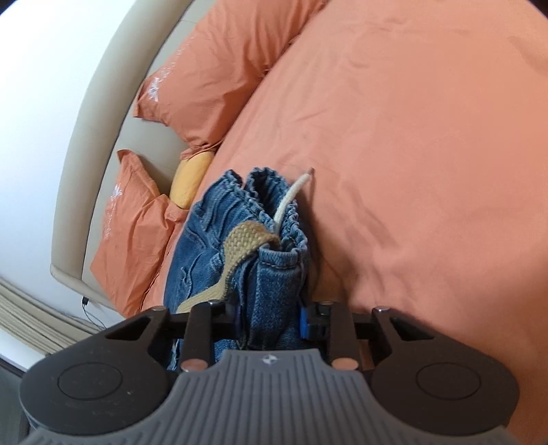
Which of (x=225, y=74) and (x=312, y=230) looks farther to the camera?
(x=225, y=74)

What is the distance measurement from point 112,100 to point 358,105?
1.063 metres

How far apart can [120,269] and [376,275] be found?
39.45 inches

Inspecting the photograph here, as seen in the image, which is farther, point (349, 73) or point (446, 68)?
point (349, 73)

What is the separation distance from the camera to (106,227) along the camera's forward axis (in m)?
0.869

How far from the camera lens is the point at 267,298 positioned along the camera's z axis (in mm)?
109

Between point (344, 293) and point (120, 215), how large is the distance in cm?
89.6

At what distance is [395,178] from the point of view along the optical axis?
0.446 ft

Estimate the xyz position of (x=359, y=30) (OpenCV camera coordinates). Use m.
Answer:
(0.115, -0.272, 0.246)

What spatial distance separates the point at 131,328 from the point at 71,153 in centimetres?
126.5

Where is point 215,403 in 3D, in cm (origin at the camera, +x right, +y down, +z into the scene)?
(-1.2, 3.5, 4.3)

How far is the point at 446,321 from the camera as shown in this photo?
83 millimetres

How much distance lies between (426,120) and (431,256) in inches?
3.39

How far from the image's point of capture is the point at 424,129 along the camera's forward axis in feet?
0.412

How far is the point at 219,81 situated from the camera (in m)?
0.614

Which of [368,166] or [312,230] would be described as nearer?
[368,166]

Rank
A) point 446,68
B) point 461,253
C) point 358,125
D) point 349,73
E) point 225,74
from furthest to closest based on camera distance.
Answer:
point 225,74 > point 349,73 > point 358,125 > point 446,68 > point 461,253

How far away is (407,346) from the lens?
6.0cm

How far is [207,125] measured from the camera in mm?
681

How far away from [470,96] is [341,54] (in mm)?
224

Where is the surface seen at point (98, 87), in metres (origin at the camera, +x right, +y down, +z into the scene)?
(-0.739, -0.616, 0.749)

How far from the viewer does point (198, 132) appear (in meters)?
0.702

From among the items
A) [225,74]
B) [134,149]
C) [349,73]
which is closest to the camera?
[349,73]
